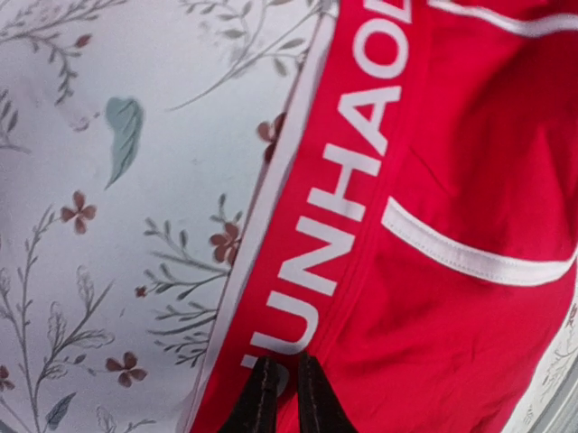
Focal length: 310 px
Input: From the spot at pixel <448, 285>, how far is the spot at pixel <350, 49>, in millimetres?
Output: ~90 mm
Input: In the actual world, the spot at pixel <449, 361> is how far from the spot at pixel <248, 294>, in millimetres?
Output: Best guess: 90 mm.
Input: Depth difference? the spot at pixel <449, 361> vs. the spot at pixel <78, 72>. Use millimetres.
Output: My estimate is 31 mm.
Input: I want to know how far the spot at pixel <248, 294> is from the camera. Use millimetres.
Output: The spot at pixel <248, 294> sits about 92 mm away.
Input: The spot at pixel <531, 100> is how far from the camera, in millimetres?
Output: Approximately 100 mm.
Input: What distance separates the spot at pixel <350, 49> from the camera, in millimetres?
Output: 92 mm, roughly.
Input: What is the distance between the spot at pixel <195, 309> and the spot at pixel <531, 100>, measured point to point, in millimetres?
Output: It comes to 159 mm.
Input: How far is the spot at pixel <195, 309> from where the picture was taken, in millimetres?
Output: It's 90 mm away.
